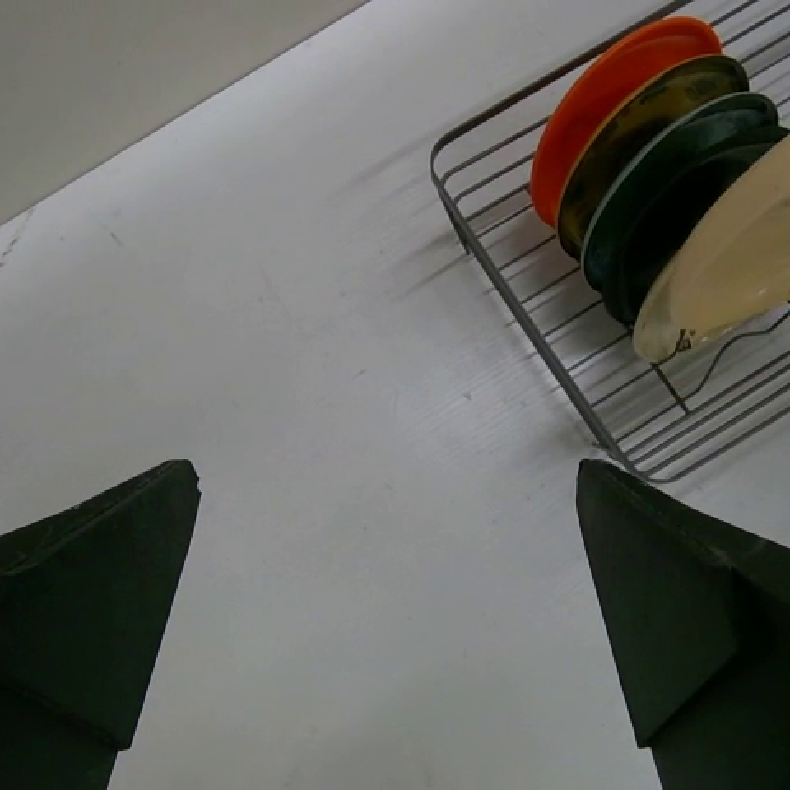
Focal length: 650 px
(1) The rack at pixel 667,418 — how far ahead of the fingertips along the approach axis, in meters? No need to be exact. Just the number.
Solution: 0.20
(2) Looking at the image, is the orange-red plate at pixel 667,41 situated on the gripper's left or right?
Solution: right
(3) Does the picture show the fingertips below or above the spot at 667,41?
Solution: below
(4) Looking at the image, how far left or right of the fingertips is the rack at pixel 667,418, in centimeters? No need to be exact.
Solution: 20 to the right
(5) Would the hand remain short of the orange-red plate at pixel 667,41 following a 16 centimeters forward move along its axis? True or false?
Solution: true
